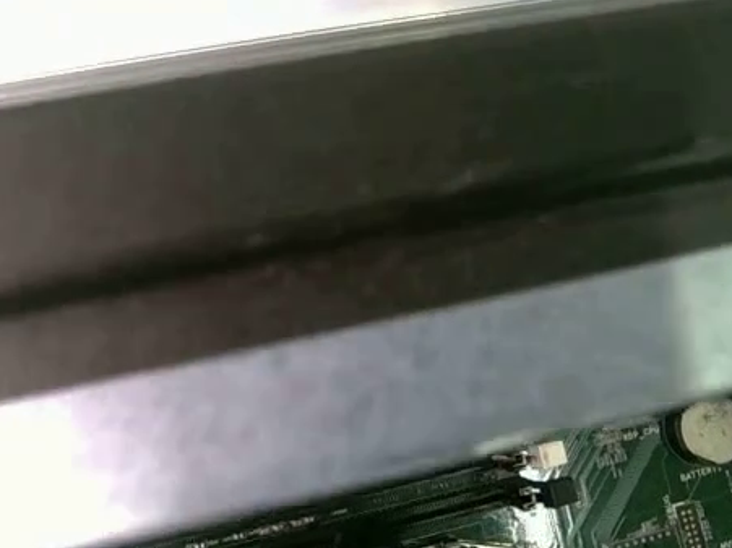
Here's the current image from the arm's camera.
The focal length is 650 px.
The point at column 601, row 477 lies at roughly 18.1 cm from the camera.
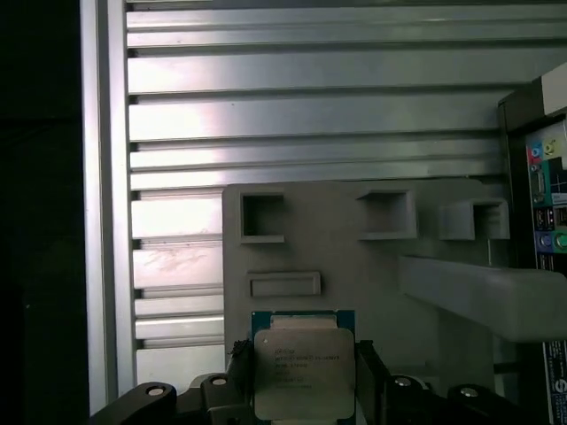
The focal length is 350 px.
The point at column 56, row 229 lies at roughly 109.4 cm from the camera.
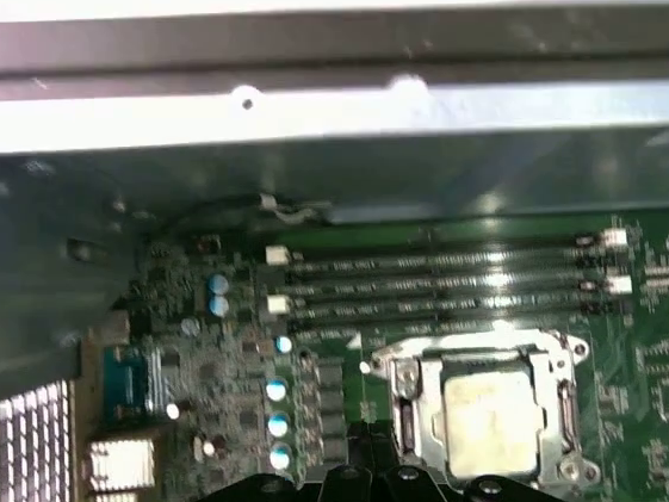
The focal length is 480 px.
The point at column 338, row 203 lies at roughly 18.8 cm from the camera.
